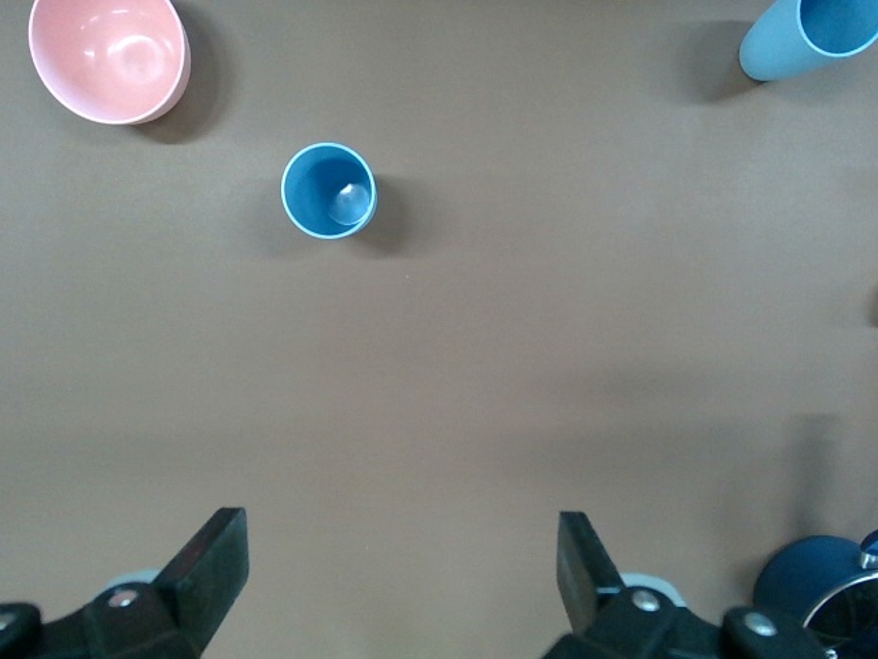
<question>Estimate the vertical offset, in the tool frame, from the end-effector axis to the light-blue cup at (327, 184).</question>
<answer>16cm up</answer>
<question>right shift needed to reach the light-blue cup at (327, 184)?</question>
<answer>No</answer>
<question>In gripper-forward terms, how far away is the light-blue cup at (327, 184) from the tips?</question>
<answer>38cm</answer>
